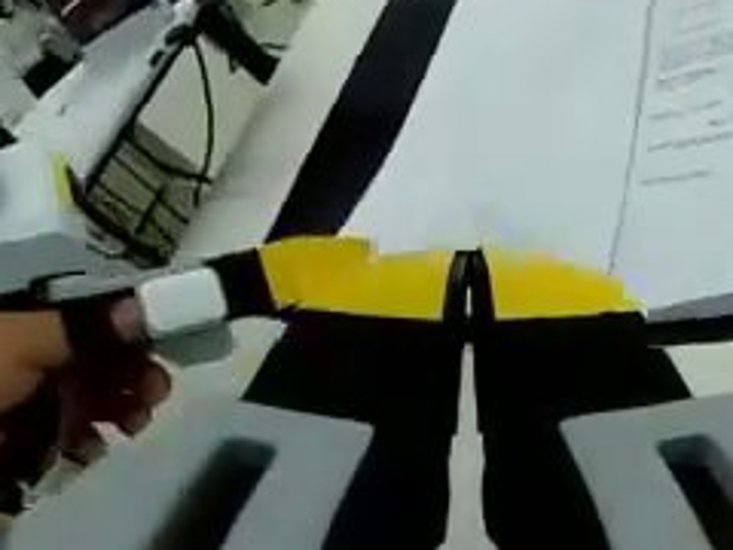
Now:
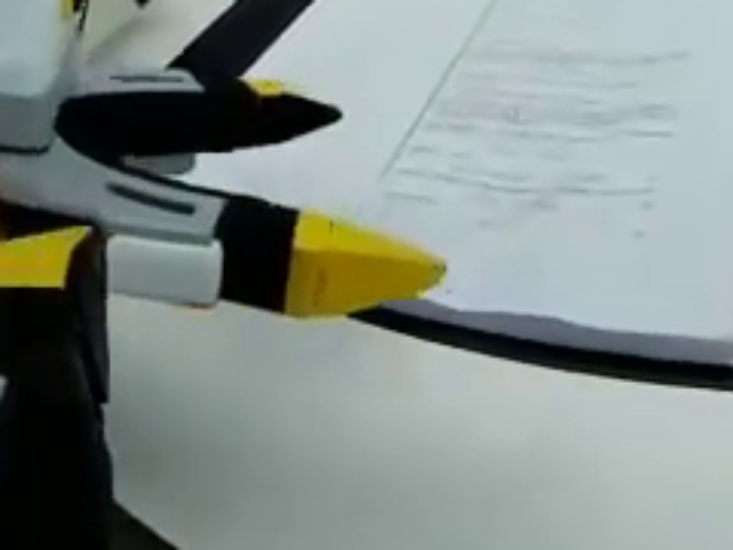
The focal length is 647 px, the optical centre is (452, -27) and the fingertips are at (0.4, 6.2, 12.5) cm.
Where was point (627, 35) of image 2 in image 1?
out of view
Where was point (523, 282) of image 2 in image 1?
out of view
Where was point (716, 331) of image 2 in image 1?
out of view
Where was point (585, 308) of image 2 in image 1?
out of view
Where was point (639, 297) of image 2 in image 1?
out of view
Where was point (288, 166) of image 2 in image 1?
[514, 194]
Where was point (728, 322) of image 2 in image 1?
out of view
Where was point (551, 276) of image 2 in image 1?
out of view
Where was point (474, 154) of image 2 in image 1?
[728, 98]
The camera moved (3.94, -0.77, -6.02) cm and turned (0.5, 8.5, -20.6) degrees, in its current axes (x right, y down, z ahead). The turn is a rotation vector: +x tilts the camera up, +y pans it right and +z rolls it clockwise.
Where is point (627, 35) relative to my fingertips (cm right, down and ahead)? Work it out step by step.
Match in image 1: out of view, so can't triangulate
Depth ≈ 35.8 cm
Right of the camera ≈ 10.0 cm
Down from the camera ≈ 3.5 cm
Offset = (right, down, depth) - fingertips = (10.0, 3.5, 35.8) - (0.4, 6.2, 12.5) = (9.6, -2.7, 23.3) cm
Between the fingers? no
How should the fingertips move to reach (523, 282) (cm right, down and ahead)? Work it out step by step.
Match in image 1: out of view, so can't triangulate
Depth ≈ 23.5 cm
Right of the camera ≈ 2.8 cm
Down from the camera ≈ 12.3 cm
Offset = (right, down, depth) - fingertips = (2.8, 12.3, 23.5) - (0.4, 6.2, 12.5) = (2.4, 6.1, 11.0) cm
Between the fingers? no
